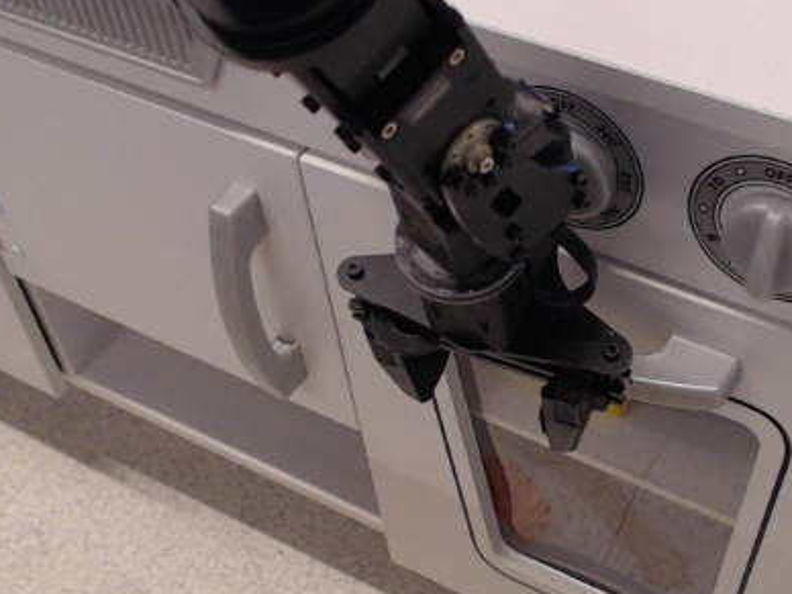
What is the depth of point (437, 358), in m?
0.463
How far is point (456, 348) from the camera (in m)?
0.402
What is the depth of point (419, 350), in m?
0.440
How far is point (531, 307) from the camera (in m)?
0.404
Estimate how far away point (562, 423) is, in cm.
42.2
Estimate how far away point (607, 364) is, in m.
0.392
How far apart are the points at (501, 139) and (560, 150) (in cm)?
4.3
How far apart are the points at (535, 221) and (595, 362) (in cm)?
6.9
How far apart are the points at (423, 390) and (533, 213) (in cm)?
14.0
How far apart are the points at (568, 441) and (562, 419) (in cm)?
2.3
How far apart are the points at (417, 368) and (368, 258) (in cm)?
4.9
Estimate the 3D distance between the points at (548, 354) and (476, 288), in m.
0.048
